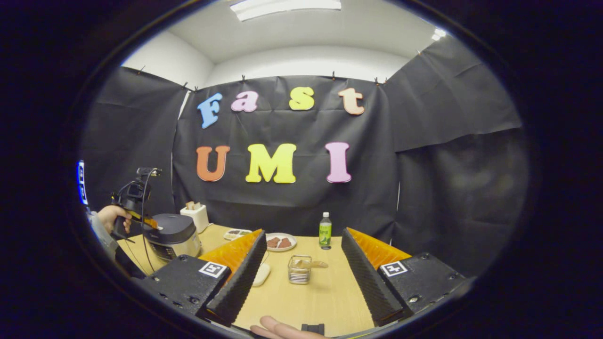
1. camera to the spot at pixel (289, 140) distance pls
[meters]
around 1.045 meters
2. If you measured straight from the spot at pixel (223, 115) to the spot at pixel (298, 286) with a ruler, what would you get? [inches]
around 53.7 inches
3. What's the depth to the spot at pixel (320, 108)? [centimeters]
around 105.1 centimeters
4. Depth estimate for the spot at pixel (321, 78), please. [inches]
around 41.6 inches
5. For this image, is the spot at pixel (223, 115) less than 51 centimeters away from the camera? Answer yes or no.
no
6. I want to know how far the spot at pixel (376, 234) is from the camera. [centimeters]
around 92.4 centimeters
